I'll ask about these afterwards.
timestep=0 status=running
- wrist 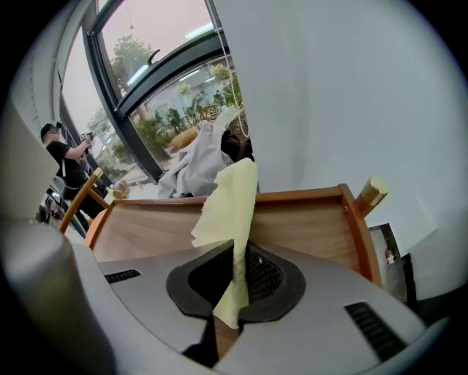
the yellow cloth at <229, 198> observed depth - 11.9 cm
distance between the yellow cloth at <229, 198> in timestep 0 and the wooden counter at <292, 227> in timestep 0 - 7.6 cm
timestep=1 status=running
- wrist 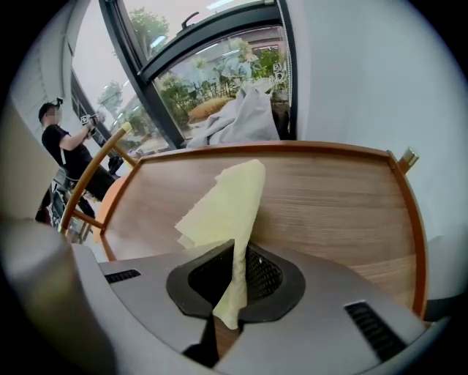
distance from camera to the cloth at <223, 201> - 12.8 cm
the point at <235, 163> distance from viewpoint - 17.4 cm
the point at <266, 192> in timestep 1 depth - 13.3 cm
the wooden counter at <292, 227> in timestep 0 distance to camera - 10.8 cm
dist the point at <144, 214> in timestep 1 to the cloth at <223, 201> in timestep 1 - 17.6 cm
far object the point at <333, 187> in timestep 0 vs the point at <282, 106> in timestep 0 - the point at <282, 106> in timestep 0
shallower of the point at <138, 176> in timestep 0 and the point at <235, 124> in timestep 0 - the point at <235, 124> in timestep 0
